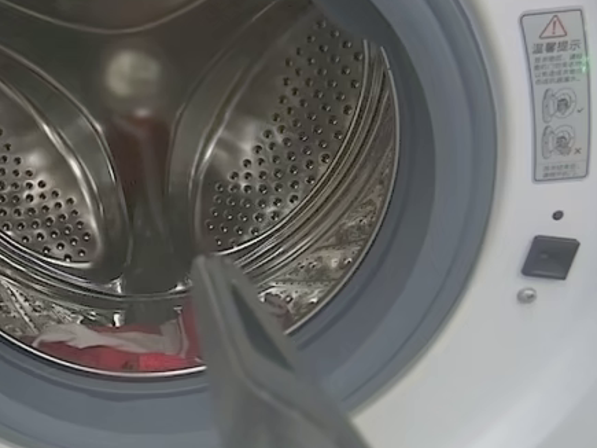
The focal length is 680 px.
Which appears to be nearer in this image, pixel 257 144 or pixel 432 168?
pixel 432 168

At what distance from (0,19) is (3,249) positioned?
0.255m

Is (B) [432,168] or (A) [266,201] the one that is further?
(A) [266,201]

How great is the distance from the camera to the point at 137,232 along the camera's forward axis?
0.760m

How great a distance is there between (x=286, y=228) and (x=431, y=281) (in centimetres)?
40.4

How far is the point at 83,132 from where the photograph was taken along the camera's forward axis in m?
0.697

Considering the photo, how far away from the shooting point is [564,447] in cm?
42.8

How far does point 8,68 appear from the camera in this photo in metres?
0.657

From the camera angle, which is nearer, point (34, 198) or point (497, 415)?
point (497, 415)

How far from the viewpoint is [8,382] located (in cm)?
39.0

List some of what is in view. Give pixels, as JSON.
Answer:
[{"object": "clothes", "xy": [110, 338]}]

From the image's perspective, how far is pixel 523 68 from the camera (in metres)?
0.358

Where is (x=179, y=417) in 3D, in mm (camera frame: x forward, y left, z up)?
(422, 72, -120)

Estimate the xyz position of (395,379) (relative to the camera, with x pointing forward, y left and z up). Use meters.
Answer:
(0.418, -0.051, -0.088)

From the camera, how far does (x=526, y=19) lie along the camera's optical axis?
1.143 feet

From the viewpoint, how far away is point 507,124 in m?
0.368

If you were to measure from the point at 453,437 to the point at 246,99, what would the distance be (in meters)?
0.418

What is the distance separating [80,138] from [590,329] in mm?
491
